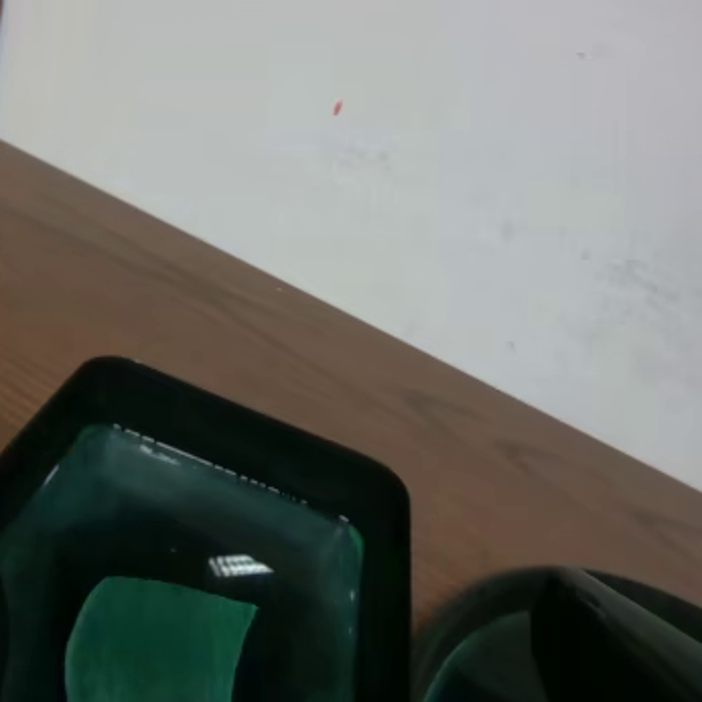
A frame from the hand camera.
Operator: How much reach is still needed along the approach axis to get level with the green sponge? [metres]
Robot: 0.103 m
Operator: The green sponge, left of the hand or right of it?
Robot: left
